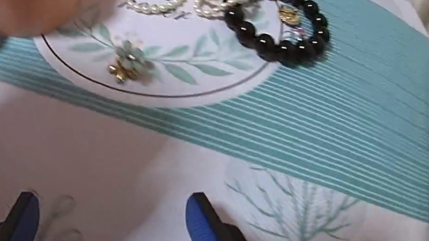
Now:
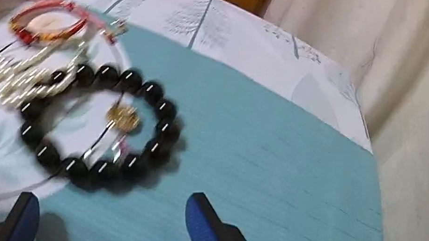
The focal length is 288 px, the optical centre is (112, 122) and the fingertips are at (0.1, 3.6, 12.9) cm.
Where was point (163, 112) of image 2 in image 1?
[312, 10]
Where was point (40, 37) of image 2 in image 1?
out of view
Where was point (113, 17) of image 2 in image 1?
out of view
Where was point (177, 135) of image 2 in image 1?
[326, 25]
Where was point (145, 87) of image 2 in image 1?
out of view
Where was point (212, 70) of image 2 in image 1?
out of view
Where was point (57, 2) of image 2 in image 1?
out of view
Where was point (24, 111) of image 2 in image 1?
[231, 16]
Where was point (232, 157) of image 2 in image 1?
[356, 40]
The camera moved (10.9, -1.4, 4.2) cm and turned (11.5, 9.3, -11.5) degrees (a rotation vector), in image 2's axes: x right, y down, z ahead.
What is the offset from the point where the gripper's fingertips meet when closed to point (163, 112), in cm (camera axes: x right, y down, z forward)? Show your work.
Same point in image 1: (312, 10)
Lens distortion: too large to triangulate
Depth by eye: about 16.6 cm
Right of the camera = (x - centre x) * depth / focal length = (163 - 112) * 16.6 / 288 = 2.9 cm
Down from the camera = (y - centre y) * depth / focal length = (112 - 122) * 16.6 / 288 = -0.6 cm
From the fingertips = (right, down, depth) - fingertips = (2.9, -0.6, 16.6) - (0.1, 3.6, 12.9) = (2.8, -4.2, 3.7) cm
Between the fingers? no
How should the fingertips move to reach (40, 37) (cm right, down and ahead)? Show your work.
Same point in image 1: out of view, so can't triangulate
Depth by eye: about 19.9 cm
Right of the camera: about -5.3 cm
Down from the camera: about -6.2 cm
From the fingertips = (right, down, depth) - fingertips = (-5.3, -6.2, 19.9) - (0.1, 3.6, 12.9) = (-5.4, -9.8, 7.0) cm
Between the fingers? no
